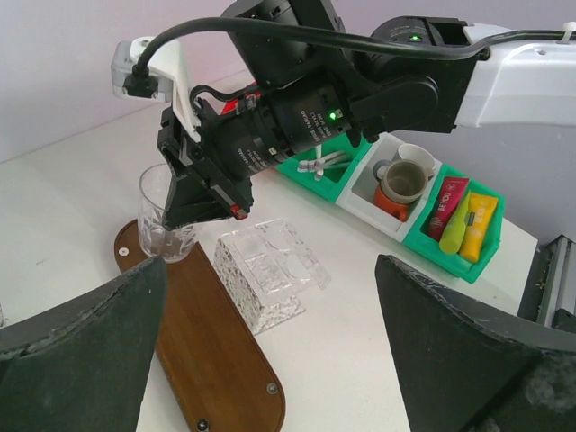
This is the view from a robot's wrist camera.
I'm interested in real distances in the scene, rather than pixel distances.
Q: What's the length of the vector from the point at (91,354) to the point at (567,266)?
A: 85.1 centimeters.
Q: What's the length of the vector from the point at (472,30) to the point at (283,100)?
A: 14.1 centimeters.
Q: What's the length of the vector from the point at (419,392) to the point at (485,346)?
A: 4.1 centimeters.
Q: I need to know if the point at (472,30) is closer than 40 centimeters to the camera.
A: Yep.
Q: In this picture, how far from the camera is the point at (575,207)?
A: 75.0 centimeters.
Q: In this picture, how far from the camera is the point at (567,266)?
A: 72.3 centimeters.
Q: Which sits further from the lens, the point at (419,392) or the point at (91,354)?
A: The point at (419,392).
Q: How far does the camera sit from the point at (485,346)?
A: 7.4 centimeters.
